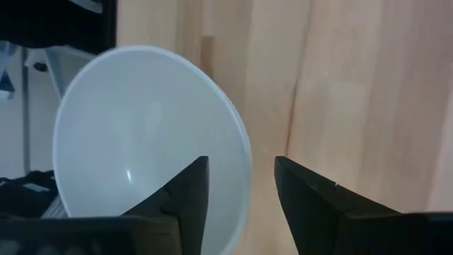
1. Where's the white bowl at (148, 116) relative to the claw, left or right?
Left!
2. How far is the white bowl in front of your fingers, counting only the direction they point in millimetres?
That'd be 76 mm.
